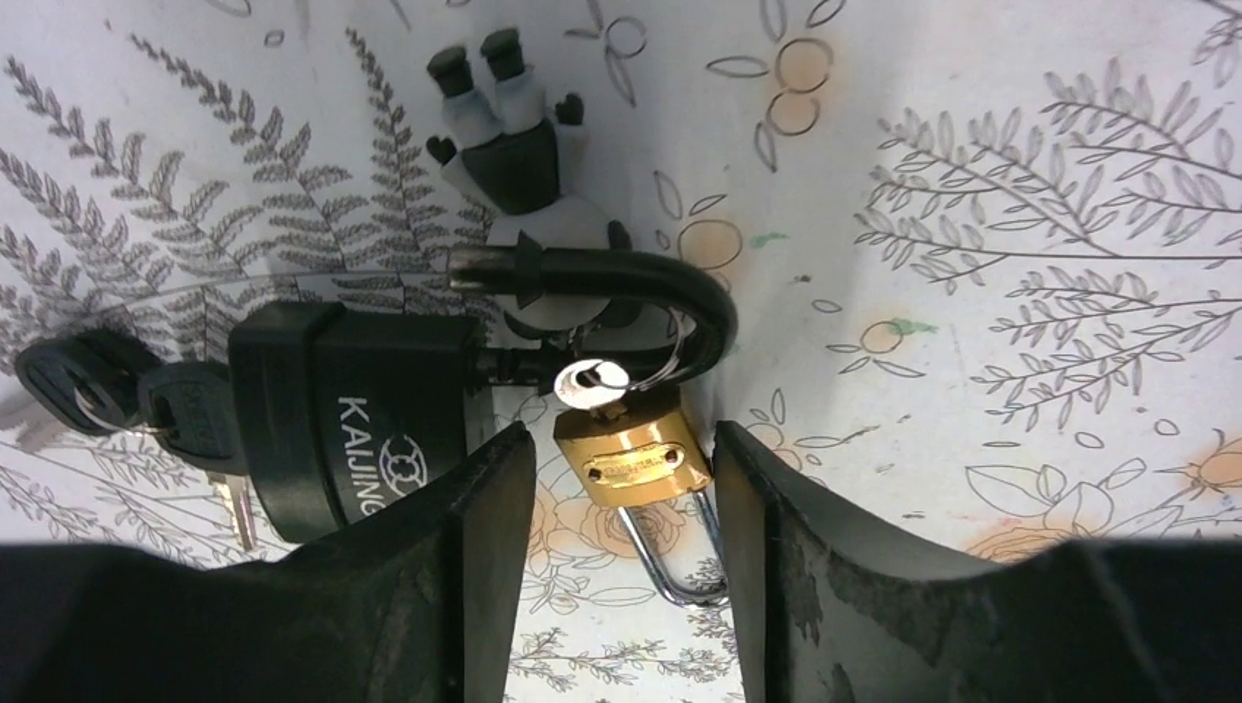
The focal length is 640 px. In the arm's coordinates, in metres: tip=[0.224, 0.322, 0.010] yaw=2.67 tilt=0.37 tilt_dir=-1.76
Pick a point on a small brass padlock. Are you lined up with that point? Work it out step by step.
Small brass padlock: pixel (633, 451)
Where the gripper would land: (623, 436)
Offset right in the image ≈ 0.003 m
Offset up in the image ≈ 0.001 m
Image right, in the arm's axes = (cos(yaw), sin(yaw)) = (cos(2.67), sin(2.67)) = (-0.891, 0.454)
Image up, in the arm's axes = (-sin(yaw), cos(yaw)) = (-0.454, -0.891)
Move = offset right · image right + offset up · image up = 0.003 · (-0.891, 0.454) + 0.001 · (-0.454, -0.891) = (-0.003, 0.000) m
New position = tip + move = (0.224, 0.322) + (-0.003, 0.000) = (0.221, 0.322) m
Distance to move = √((-0.003)² + 0.000²) = 0.003 m
Lined up (within 0.02 m)? 0.003 < 0.02, so yes
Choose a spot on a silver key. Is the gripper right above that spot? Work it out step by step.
Silver key: pixel (593, 381)
Where the gripper would land: (623, 436)
Offset right in the image ≈ -0.006 m
Offset up in the image ≈ 0.021 m
Image right, in the arm's axes = (cos(yaw), sin(yaw)) = (cos(2.67), sin(2.67)) = (-0.891, 0.454)
Image up, in the arm's axes = (-sin(yaw), cos(yaw)) = (-0.454, -0.891)
Move = offset right · image right + offset up · image up = -0.006 · (-0.891, 0.454) + 0.021 · (-0.454, -0.891) = (-0.004, -0.021) m
New position = tip + move = (0.224, 0.322) + (-0.004, -0.021) = (0.220, 0.301) m
Distance to move = √((-0.004)² + (-0.021)²) = 0.021 m
Lined up (within 0.02 m)? 0.021 ≥ 0.02, so no
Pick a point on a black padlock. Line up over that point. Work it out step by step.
Black padlock: pixel (352, 432)
Where the gripper would land: (623, 436)
Offset right in the image ≈ -0.055 m
Offset up in the image ≈ 0.013 m
Image right, in the arm's axes = (cos(yaw), sin(yaw)) = (cos(2.67), sin(2.67)) = (-0.891, 0.454)
Image up, in the arm's axes = (-sin(yaw), cos(yaw)) = (-0.454, -0.891)
Move = offset right · image right + offset up · image up = -0.055 · (-0.891, 0.454) + 0.013 · (-0.454, -0.891) = (0.043, -0.037) m
New position = tip + move = (0.224, 0.322) + (0.043, -0.037) = (0.267, 0.285) m
Distance to move = √(0.043² + (-0.037)²) = 0.057 m
Lined up before the move (within 0.02 m)? 0.057 ≥ 0.02, so no
